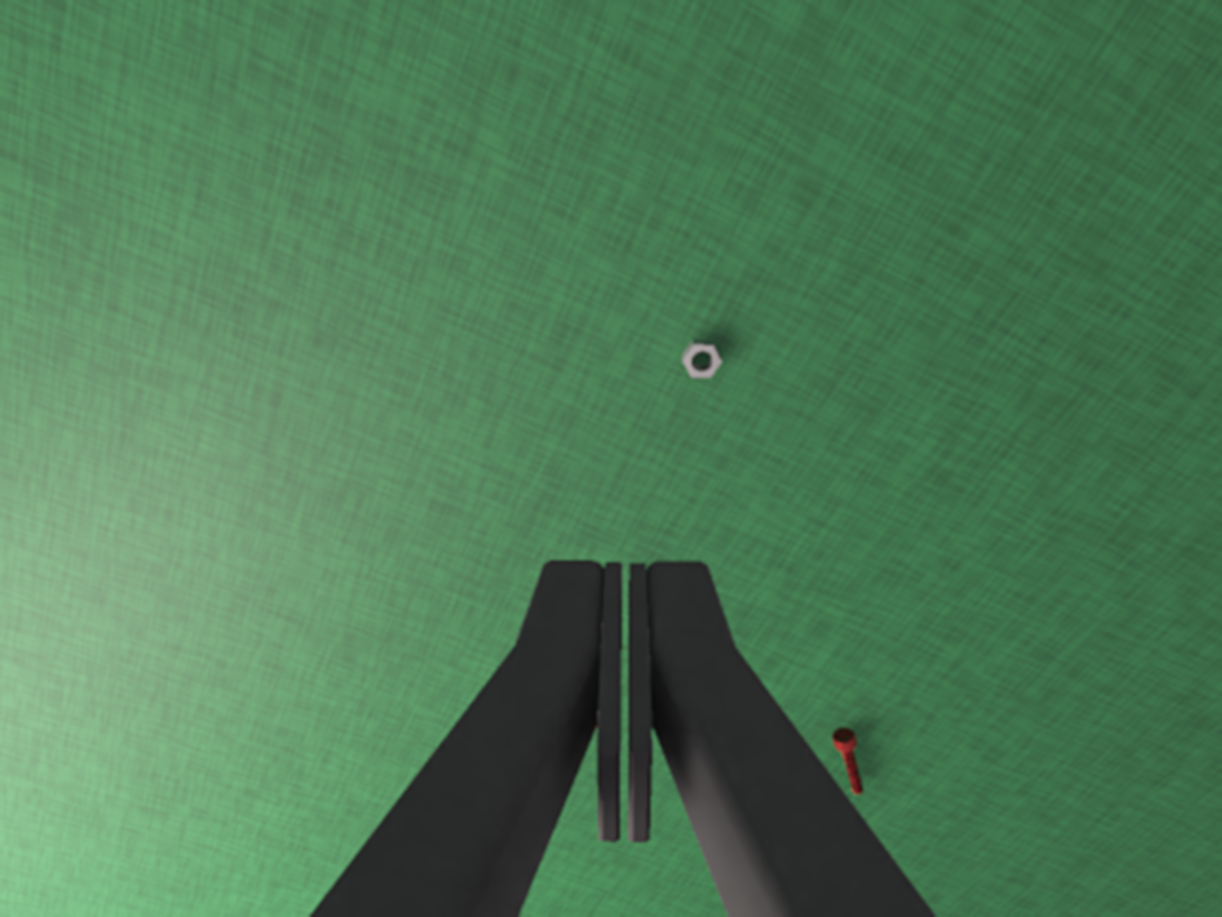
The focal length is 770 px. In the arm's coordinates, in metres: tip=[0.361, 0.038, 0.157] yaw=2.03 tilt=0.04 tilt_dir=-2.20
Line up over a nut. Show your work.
Nut: at (709, 365)
Going straight down, the gripper lands at: (636, 269)
Error right in the picture ≈ 0.029 m
Error up in the picture ≈ -0.037 m
Picture right, in the arm's axes = (cos(yaw), sin(yaw)) = (cos(2.03), sin(2.03)) = (-0.443, 0.896)
Picture up, in the arm's axes = (-sin(yaw), cos(yaw)) = (-0.896, -0.443)
Move = error right · picture right + error up · picture up = 0.029 · (-0.443, 0.896) + (-0.037) · (-0.896, -0.443) = (0.020, 0.042) m
Target = tip + move = (0.361, 0.038) + (0.020, 0.042) = (0.381, 0.080) m
Distance to move = √(0.020² + 0.042²) = 0.047 m
Already lined up (within 0.02 m)? 0.047 ≥ 0.02, so no
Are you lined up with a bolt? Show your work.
Bolt: at (846, 746)
Going straight down, the gripper lands at: (636, 269)
Error right in the picture ≈ 0.105 m
Error up in the picture ≈ -0.228 m
Picture right, in the arm's axes = (cos(yaw), sin(yaw)) = (cos(2.03), sin(2.03)) = (-0.443, 0.896)
Picture up, in the arm's axes = (-sin(yaw), cos(yaw)) = (-0.896, -0.443)
Move = error right · picture right + error up · picture up = 0.105 · (-0.443, 0.896) + (-0.228) · (-0.896, -0.443) = (0.158, 0.195) m
Target = tip + move = (0.361, 0.038) + (0.158, 0.195) = (0.519, 0.233) m
Distance to move = √(0.158² + 0.195²) = 0.251 m
Lined up (within 0.02 m)? 0.251 ≥ 0.02, so no
